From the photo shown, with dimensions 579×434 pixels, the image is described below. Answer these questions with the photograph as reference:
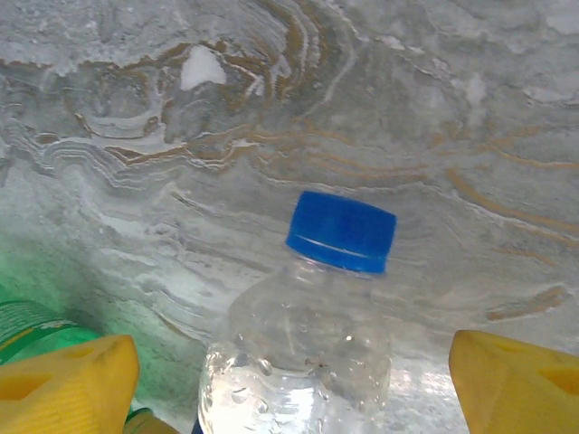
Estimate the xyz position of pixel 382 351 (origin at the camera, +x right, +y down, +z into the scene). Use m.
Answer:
(0.032, 0.046, 0.121)

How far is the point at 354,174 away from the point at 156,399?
13.5 centimetres

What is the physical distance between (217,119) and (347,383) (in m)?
0.109

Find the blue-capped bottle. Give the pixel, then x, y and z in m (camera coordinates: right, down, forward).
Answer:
(304, 362), at (0.004, 0.042, 0.103)

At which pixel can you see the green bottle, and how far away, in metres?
[28,326], 0.139 metres

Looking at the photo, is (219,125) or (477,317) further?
(219,125)

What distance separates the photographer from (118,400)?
0.084m

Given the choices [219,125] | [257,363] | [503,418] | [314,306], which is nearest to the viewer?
[503,418]

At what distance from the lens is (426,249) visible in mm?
120

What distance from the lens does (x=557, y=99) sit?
0.106 metres

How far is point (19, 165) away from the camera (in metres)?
0.184

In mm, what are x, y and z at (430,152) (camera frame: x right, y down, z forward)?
(47, -22, 118)

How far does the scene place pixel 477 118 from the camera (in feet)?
0.372

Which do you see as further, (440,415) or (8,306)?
(8,306)

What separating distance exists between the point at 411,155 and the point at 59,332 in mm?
150

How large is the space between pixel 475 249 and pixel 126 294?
14.8 cm

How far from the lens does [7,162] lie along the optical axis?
0.613 ft

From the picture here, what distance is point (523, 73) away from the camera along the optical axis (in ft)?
0.356

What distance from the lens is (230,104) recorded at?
0.466ft
